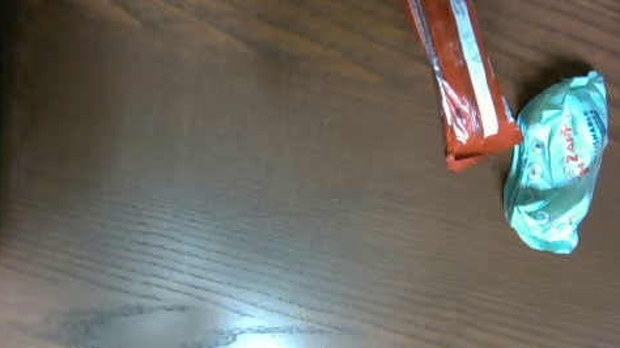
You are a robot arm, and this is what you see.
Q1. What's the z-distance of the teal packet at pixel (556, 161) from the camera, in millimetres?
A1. 275 millimetres.

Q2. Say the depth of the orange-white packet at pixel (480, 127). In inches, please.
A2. 10.8 inches.

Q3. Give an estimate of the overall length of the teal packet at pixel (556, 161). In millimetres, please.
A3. 116 millimetres.

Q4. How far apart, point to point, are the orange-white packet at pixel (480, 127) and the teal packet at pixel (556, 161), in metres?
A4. 0.055 metres.

